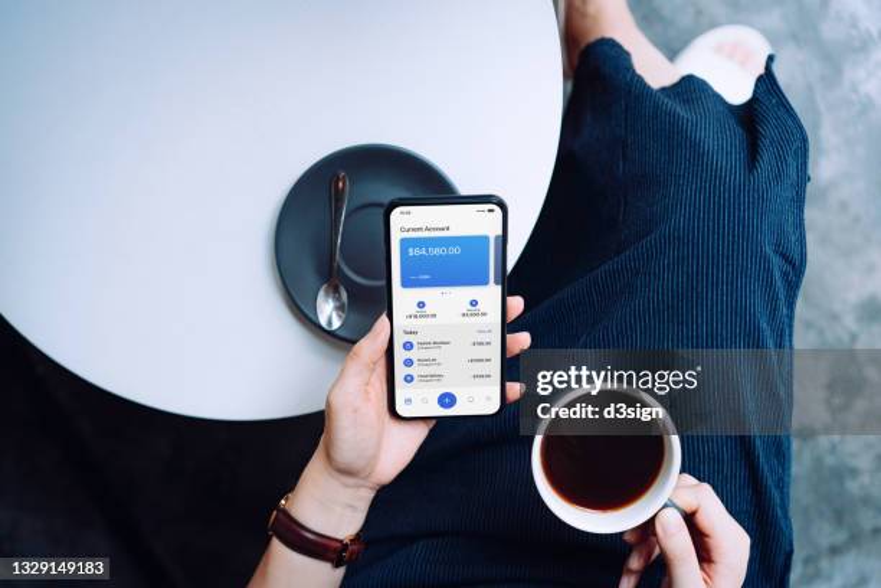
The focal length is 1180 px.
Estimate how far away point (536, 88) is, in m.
0.869
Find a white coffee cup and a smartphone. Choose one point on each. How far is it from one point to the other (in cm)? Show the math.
White coffee cup: pixel (628, 510), depth ≈ 76.5 cm
Smartphone: pixel (445, 306), depth ≈ 82.0 cm
Offset in the image plane ≈ 17.7 cm
Depth offset = 82.0 - 76.5 = 5.5 cm
Straight-line distance = sqrt(offset in the image plane^2 + depth offset^2) = sqrt(17.7^2 + 5.5^2) = 18.5 cm
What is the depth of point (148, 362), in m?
0.859
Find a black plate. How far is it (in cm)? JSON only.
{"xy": [357, 228], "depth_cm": 86.1}
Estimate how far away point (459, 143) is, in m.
0.867
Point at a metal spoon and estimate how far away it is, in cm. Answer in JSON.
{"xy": [333, 287], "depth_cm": 85.0}
